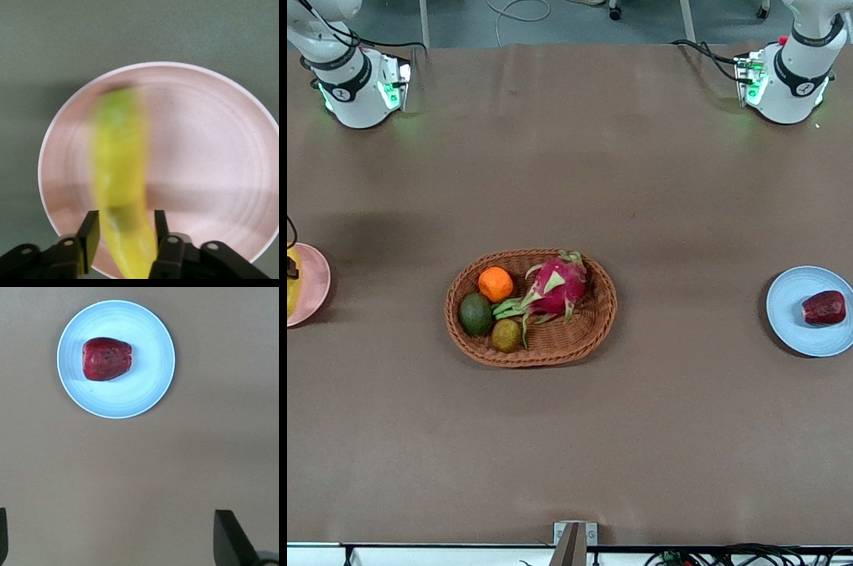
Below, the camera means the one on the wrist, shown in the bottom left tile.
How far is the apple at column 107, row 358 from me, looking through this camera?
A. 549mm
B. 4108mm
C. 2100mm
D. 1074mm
A

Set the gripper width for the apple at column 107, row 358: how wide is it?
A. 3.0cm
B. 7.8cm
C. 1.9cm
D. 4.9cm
B

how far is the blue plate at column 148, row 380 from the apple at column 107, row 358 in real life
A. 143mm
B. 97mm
B

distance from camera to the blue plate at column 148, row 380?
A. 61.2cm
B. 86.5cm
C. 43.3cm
A

